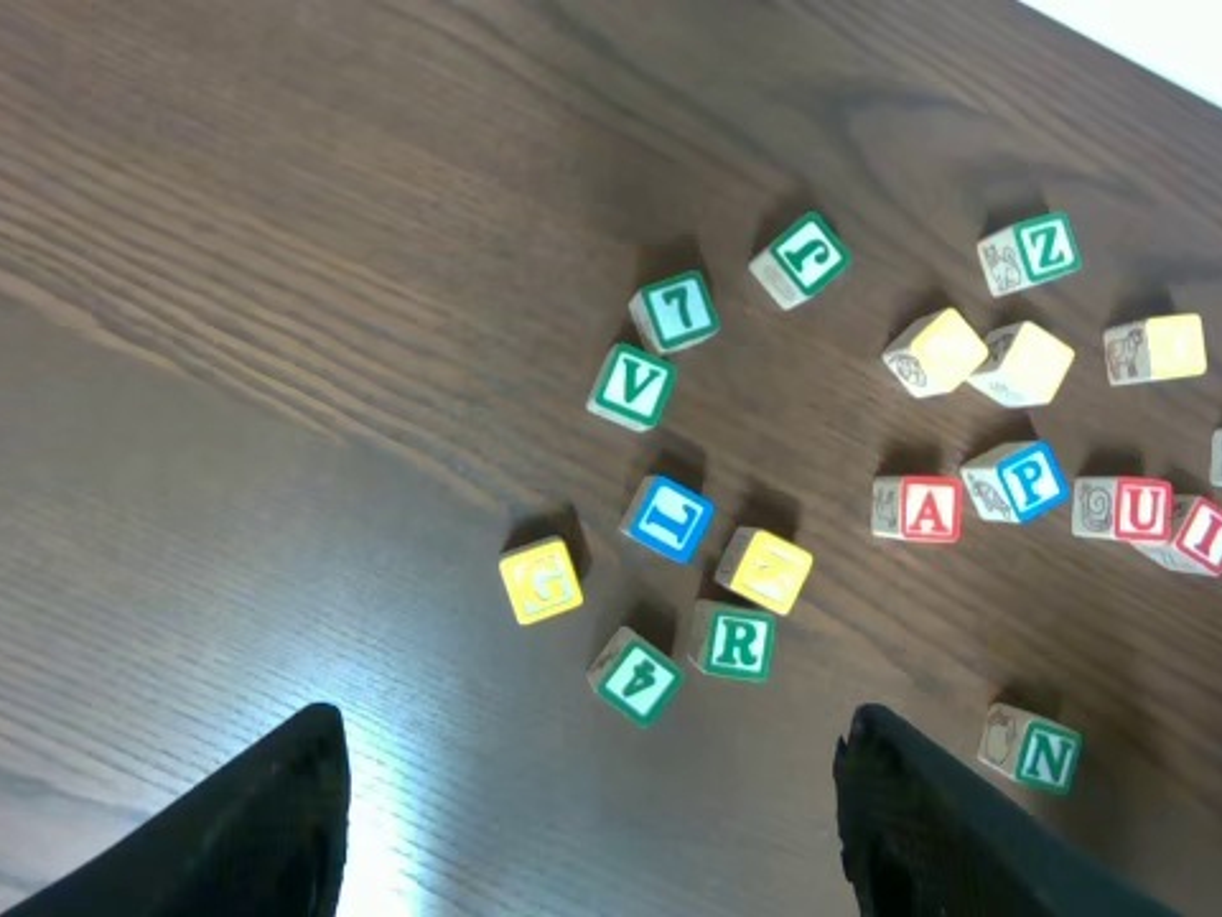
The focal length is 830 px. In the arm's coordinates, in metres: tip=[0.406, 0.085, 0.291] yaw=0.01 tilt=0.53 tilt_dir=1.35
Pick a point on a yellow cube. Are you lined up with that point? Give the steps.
Yellow cube: pixel (538, 571)
Spot straight below the gripper: (499, 571)
Gap right in the picture ≈ 0.017 m
Gap up in the picture ≈ 0.000 m
Picture right, in the arm's axes = (cos(yaw), sin(yaw)) = (cos(0.01), sin(0.01)) = (1.000, 0.010)
Picture up, in the arm's axes = (-sin(yaw), cos(yaw)) = (-0.010, 1.000)
Move = gap right * picture right + gap up * picture up = 0.017 * (1.000, 0.010) + 0.000 * (-0.010, 1.000) = (0.017, 0.000) m
Target = tip + move = (0.406, 0.085) + (0.017, 0.000) = (0.423, 0.085) m
Distance to move = sqrt(0.017^2 + 0.000^2) = 0.017 m
Lined up (within 0.02 m)? 0.017 < 0.02, so yes
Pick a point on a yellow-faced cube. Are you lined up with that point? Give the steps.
Yellow-faced cube: pixel (1019, 378)
Spot straight below the gripper: (499, 571)
Gap right in the picture ≈ 0.244 m
Gap up in the picture ≈ 0.092 m
Picture right, in the arm's axes = (cos(yaw), sin(yaw)) = (cos(0.01), sin(0.01)) = (1.000, 0.010)
Picture up, in the arm's axes = (-sin(yaw), cos(yaw)) = (-0.010, 1.000)
Move = gap right * picture right + gap up * picture up = 0.244 * (1.000, 0.010) + 0.092 * (-0.010, 1.000) = (0.243, 0.094) m
Target = tip + move = (0.406, 0.085) + (0.243, 0.094) = (0.649, 0.179) m
Distance to move = sqrt(0.243^2 + 0.094^2) = 0.261 m
Lined up (within 0.02 m)? 0.261 >= 0.02, so no
